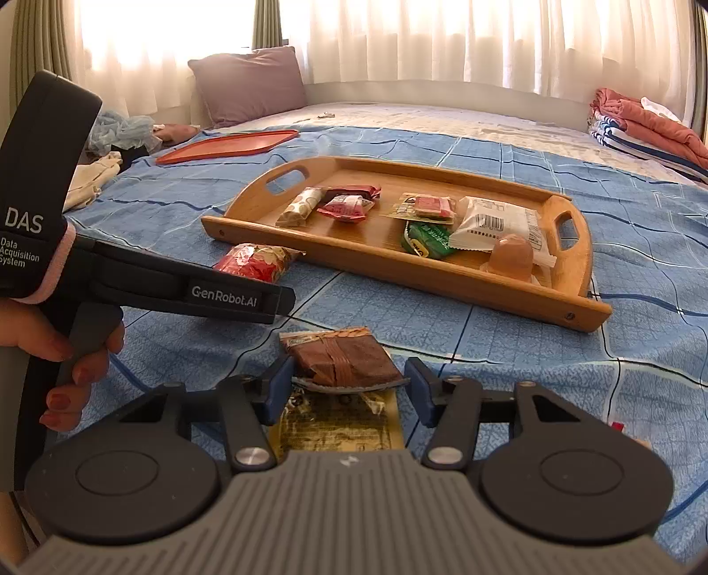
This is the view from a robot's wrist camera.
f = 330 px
- Between the wooden tray at <398, 276> and the yellow packet at <340, 424>, which is at greater depth?
- the wooden tray
- Could you estimate how far the spot at <437, 324> is from the camera?
- 21.1 centimeters
- how far away is the brown snack packet at <345, 360> from the camera in this shot
- 13.0 centimeters
- Let me know the depth of the red snack bag at <261, 261>.
- 23.1 centimeters
- Let me know whether the spot at <421, 205> is farther from the camera than 16 centimeters. Answer yes or no.
- yes
